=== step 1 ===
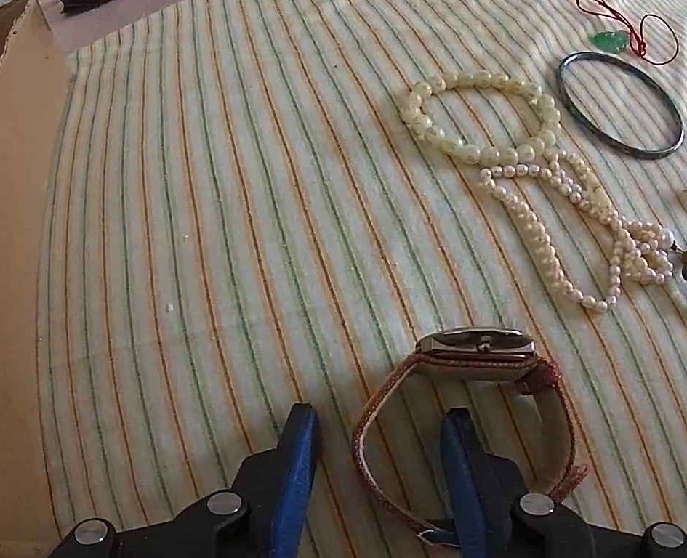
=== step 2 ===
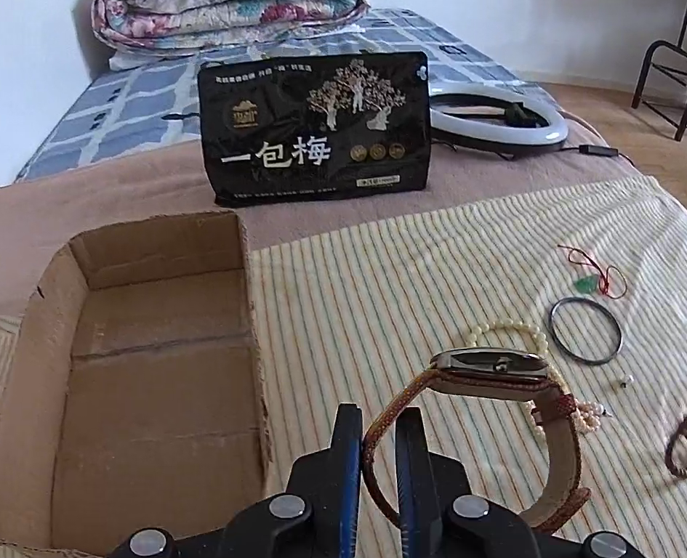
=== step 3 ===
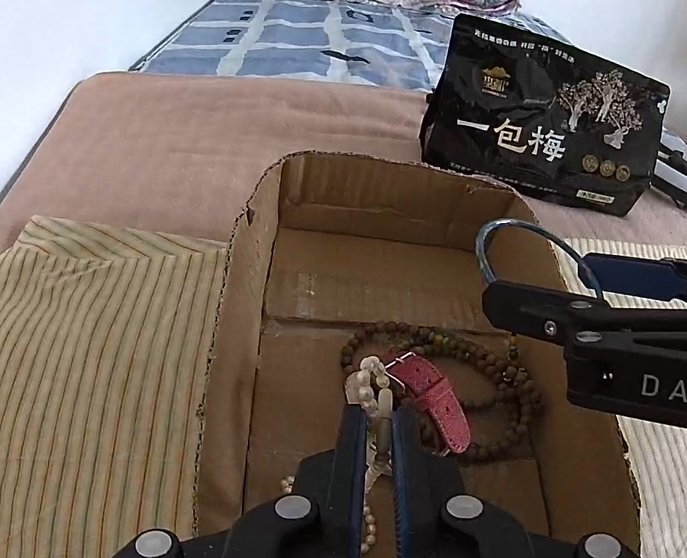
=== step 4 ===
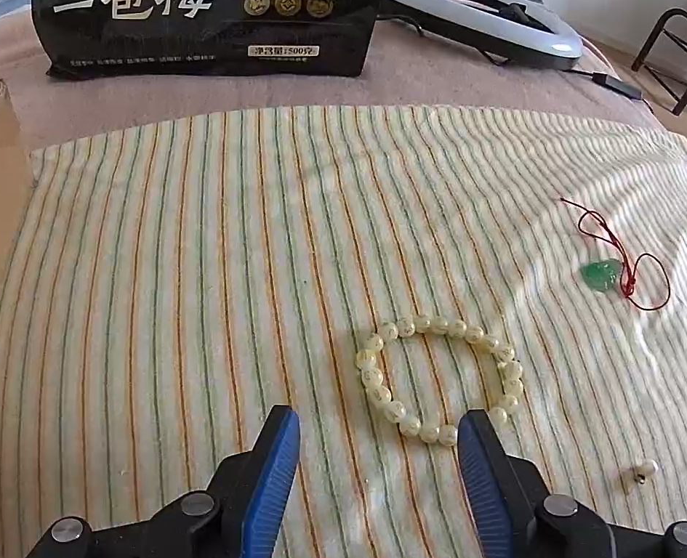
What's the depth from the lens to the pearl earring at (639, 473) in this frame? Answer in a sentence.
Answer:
The pearl earring at (639, 473) has a depth from the camera of 15.2cm.
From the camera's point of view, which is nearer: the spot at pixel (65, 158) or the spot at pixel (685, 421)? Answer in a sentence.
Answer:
Looking at the spot at pixel (65, 158) and the spot at pixel (685, 421), the camera sits closer to the spot at pixel (685, 421).
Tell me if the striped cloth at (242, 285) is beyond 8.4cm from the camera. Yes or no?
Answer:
Yes.
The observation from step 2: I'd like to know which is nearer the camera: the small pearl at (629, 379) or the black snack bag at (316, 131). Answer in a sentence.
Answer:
Between the small pearl at (629, 379) and the black snack bag at (316, 131), the lens is nearest to the small pearl.
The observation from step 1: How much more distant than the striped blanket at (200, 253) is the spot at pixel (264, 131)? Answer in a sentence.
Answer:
Along the optical axis, the spot at pixel (264, 131) is offset behind the striped blanket at (200, 253) by 2.3cm.
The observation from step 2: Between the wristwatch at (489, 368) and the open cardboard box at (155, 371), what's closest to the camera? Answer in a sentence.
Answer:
Of the wristwatch at (489, 368) and the open cardboard box at (155, 371), the camera is closer to the wristwatch.
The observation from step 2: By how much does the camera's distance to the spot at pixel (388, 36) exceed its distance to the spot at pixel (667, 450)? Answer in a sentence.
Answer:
Depth-wise, the spot at pixel (388, 36) exceeds the spot at pixel (667, 450) by 85.0cm.
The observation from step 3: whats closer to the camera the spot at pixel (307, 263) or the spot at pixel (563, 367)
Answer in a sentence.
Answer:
When the spot at pixel (307, 263) and the spot at pixel (563, 367) are compared by distance to the camera, the closer is the spot at pixel (563, 367).
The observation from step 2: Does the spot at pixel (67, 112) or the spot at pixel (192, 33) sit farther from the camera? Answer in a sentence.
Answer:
From the camera's viewpoint, the farther of the spot at pixel (67, 112) and the spot at pixel (192, 33) is the spot at pixel (192, 33).
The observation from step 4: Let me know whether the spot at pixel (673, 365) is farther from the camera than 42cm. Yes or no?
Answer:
No.
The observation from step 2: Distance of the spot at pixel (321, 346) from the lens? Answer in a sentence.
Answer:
The spot at pixel (321, 346) appears at a camera distance of 32.9cm.
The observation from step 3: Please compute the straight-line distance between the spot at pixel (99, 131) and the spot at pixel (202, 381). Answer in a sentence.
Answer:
Between the spot at pixel (99, 131) and the spot at pixel (202, 381), the distance is 30.4cm.
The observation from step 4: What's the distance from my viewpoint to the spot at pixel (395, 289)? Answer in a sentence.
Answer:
The range from the camera to the spot at pixel (395, 289) is 18.6cm.
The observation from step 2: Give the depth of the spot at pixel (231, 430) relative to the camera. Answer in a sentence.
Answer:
The camera's distance to the spot at pixel (231, 430) comes out to 27.5cm.
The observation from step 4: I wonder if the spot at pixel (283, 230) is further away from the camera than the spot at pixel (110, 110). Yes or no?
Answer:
No.
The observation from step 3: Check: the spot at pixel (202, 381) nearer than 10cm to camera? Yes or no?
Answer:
No.
